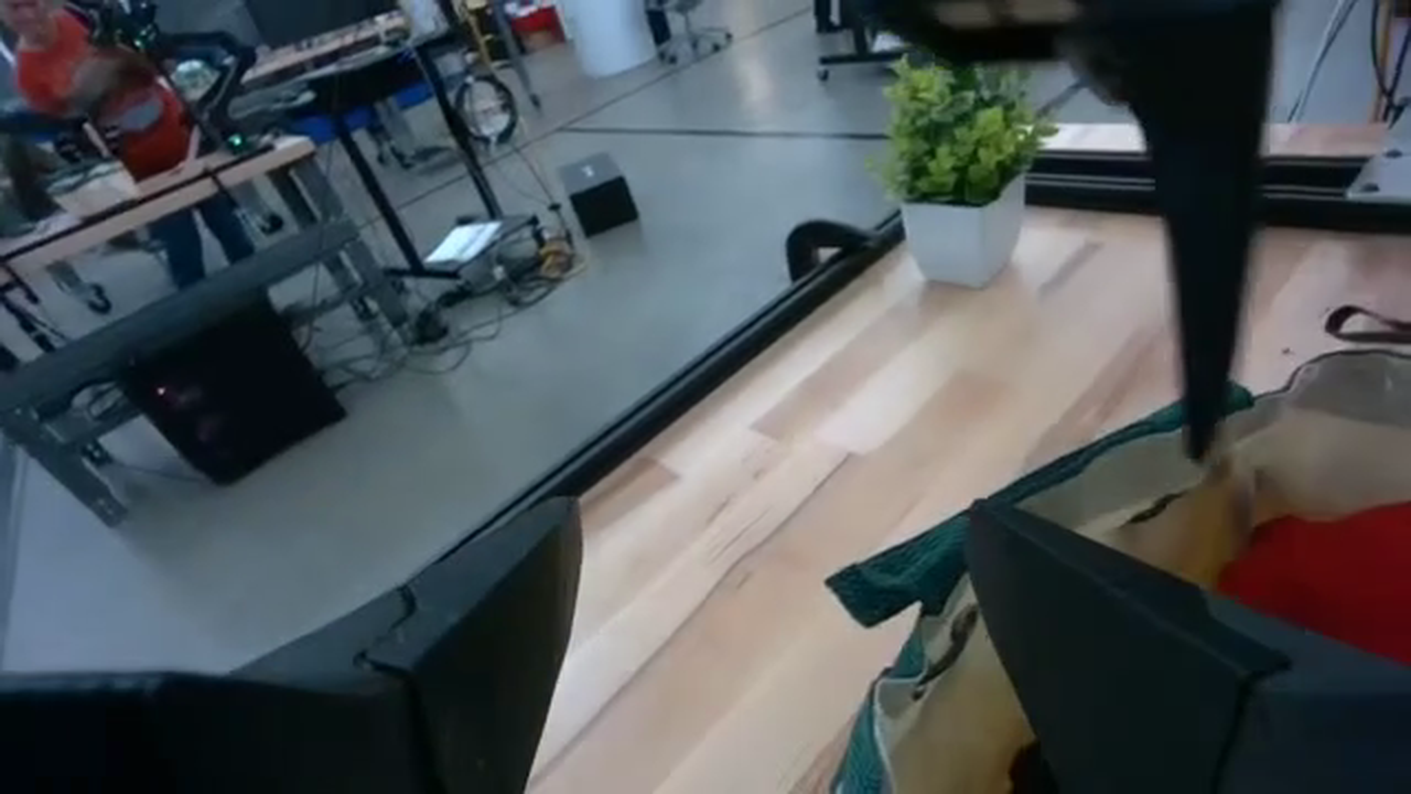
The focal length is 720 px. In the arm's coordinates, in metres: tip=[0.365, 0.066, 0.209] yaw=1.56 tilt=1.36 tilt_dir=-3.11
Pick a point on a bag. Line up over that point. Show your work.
Bag: at (1315, 437)
Where the gripper would land: below the image
Error right in the image ≈ 0.145 m
Error up in the image ≈ 0.078 m
Image right, in the arm's axes = (cos(yaw), sin(yaw)) = (cos(1.56), sin(1.56)) = (0.011, 1.000)
Image up, in the arm's axes = (-sin(yaw), cos(yaw)) = (-1.000, 0.011)
Move = error right · image right + error up · image up = 0.145 · (0.011, 1.000) + 0.078 · (-1.000, 0.011) = (-0.076, 0.146) m
New position = tip + move = (0.365, 0.066) + (-0.076, 0.146) = (0.289, 0.212) m
Distance to move = √((-0.076)² + 0.146²) = 0.165 m
Lined up before the move (within 0.02 m)? 0.165 ≥ 0.02, so no
